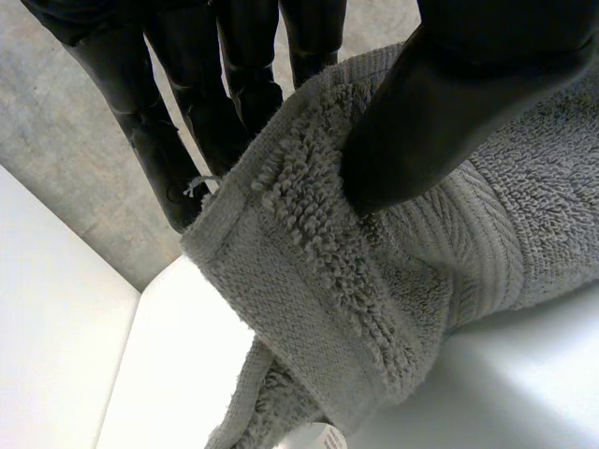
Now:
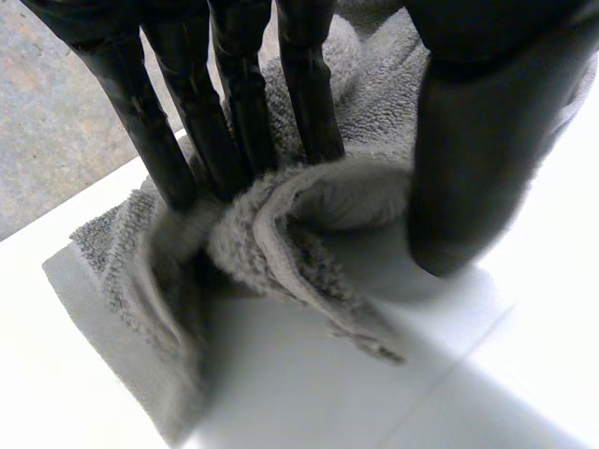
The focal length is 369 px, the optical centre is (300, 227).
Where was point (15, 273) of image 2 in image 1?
[199, 277]
